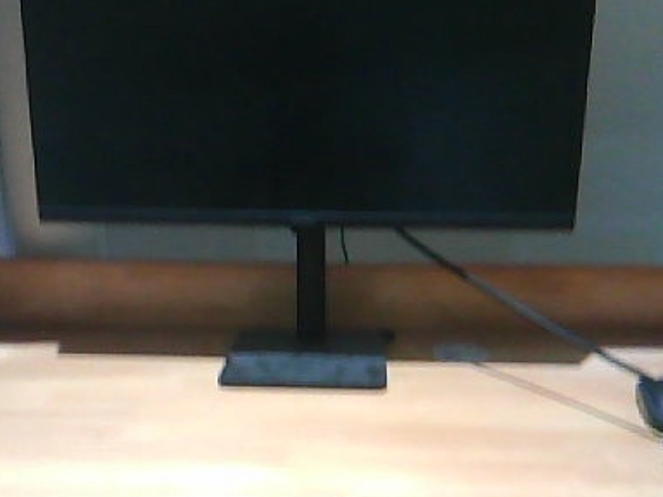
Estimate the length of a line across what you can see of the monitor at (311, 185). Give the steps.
Actual size ≈ 53.3 cm
Endpoints: (37, 185), (577, 185)
Size in the image = 577 − 37 = 540 px
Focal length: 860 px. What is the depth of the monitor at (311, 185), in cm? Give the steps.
Depth = focal length × actual size ÷ size in the image = 860 × 53.3 ÷ 540 = 84.9 cm
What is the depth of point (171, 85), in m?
0.823
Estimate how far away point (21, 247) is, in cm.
106.8
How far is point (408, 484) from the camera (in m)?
0.674
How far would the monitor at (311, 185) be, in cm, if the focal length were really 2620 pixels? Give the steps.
Depth = focal length × actual size ÷ size in the image = 2620 × 53.3 ÷ 540 = 258.6 cm
